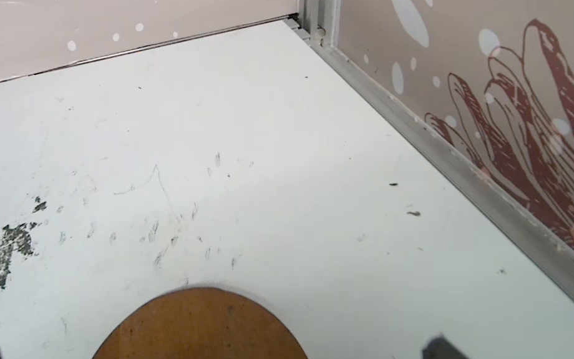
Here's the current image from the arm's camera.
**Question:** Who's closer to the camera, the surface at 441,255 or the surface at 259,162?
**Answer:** It's the surface at 441,255.

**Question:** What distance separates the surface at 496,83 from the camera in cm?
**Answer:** It's about 33.2 cm away.

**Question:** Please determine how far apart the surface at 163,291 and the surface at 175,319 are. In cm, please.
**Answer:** Just about 2.5 cm.

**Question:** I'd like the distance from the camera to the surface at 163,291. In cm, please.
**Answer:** Depth: 23.5 cm.

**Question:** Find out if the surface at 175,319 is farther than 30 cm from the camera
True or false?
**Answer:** False.

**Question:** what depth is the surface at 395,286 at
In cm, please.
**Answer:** It's about 24.9 cm away.

